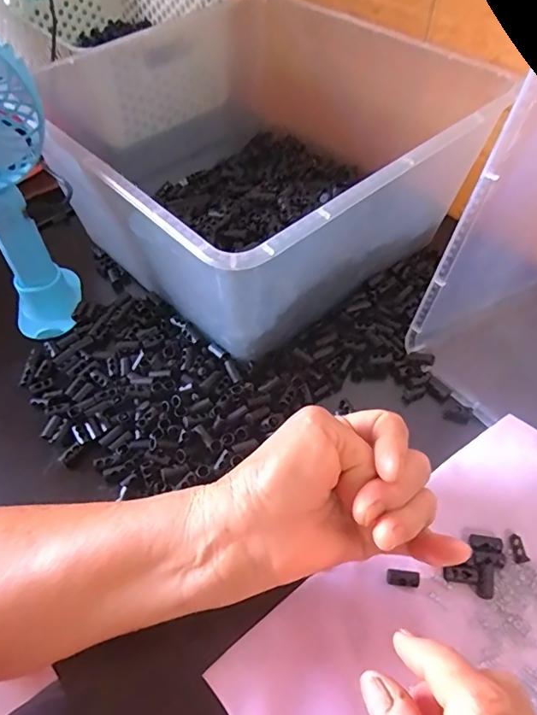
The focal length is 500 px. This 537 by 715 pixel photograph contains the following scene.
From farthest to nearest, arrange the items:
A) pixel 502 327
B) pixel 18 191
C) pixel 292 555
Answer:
pixel 502 327 → pixel 18 191 → pixel 292 555

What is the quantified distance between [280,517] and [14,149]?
29.9cm

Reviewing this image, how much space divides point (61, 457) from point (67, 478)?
0.016 meters

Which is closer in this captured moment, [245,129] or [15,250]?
[15,250]

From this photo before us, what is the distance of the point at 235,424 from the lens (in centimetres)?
35.0

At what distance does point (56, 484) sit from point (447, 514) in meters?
0.263

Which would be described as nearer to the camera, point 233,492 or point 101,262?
point 233,492

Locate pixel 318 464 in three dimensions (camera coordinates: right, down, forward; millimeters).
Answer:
(25, 53, 244)

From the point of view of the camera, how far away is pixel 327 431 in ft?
0.826

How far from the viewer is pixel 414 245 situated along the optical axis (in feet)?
1.502

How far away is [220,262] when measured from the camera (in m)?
0.268

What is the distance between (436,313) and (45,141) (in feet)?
0.990

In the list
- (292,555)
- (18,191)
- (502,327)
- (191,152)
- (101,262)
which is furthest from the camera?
(191,152)

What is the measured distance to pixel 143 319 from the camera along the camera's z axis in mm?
419

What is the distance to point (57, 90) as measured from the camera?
488mm

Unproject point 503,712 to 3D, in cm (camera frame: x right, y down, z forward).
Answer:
(8.0, 12.2, 16.7)

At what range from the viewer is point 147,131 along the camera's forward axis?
61.0 cm

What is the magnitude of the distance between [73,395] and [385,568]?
251 mm

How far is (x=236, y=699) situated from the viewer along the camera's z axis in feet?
0.838

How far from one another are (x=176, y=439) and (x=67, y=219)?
11.69 inches

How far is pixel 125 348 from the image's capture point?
402mm

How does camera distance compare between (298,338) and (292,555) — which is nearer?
(292,555)

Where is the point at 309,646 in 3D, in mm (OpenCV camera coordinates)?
(23, 162, 272)
